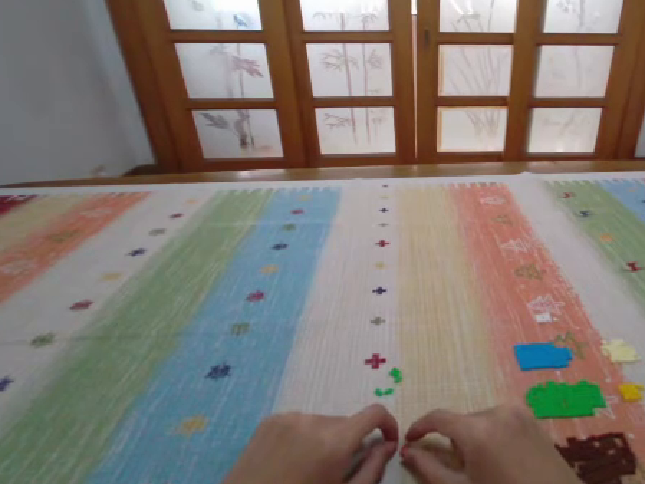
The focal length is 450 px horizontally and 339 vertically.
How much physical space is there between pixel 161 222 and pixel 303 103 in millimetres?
1736

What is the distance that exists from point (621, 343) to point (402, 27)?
205.3 cm

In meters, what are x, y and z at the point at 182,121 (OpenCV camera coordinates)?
(-0.757, -0.855, 2.540)

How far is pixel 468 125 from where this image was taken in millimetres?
2278

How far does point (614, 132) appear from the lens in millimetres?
2139

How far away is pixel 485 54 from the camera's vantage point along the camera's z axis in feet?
6.330

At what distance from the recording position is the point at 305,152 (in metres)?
2.596

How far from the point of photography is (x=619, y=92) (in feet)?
6.375

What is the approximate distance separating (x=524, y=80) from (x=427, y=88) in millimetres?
523

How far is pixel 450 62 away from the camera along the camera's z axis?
6.437ft

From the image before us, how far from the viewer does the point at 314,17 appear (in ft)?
6.315

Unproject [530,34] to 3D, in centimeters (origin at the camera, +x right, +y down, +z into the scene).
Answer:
(95.6, -128.5, 176.2)

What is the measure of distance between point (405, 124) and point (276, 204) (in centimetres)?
172.1

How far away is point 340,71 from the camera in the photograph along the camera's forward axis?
2133 mm

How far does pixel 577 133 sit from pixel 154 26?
228.2 centimetres

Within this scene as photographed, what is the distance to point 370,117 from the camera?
2.343m

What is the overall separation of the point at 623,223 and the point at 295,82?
1.996m

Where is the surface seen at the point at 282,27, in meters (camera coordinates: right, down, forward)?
(-0.235, -1.322, 1.985)
